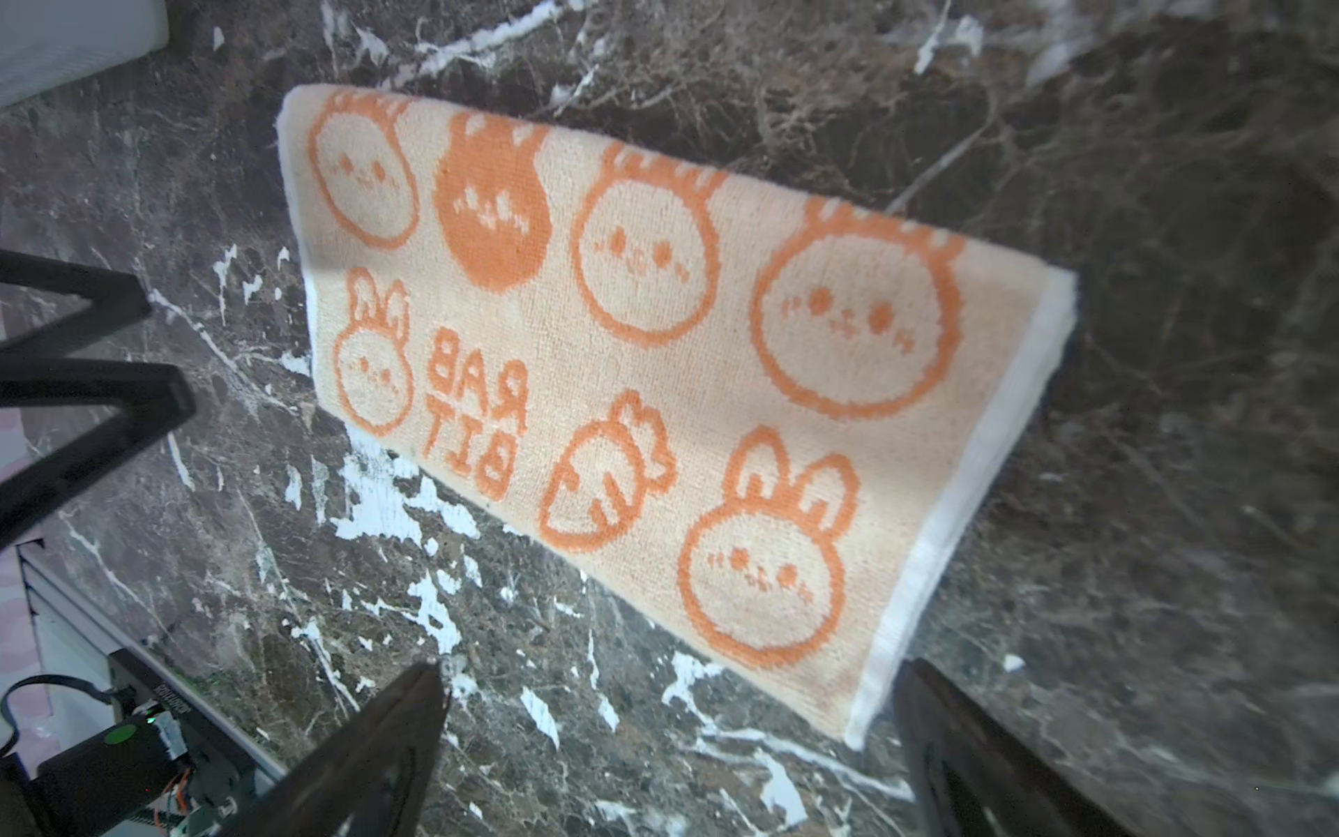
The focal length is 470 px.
The orange bunny at 760,562 measures 0.05 m across.
The orange bunny at 760,562 sits 0.15 m from the camera.
